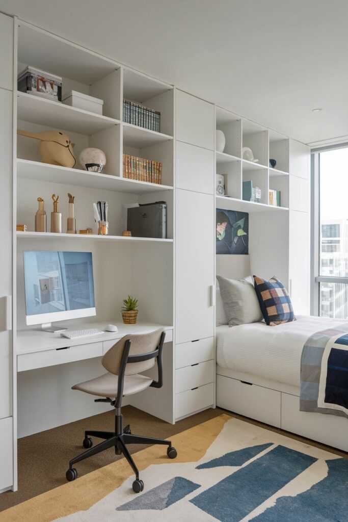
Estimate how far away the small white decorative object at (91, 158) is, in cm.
268.2
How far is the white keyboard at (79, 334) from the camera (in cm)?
256.6
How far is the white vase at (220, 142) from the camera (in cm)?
352.5
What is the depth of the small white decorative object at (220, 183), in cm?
365.0
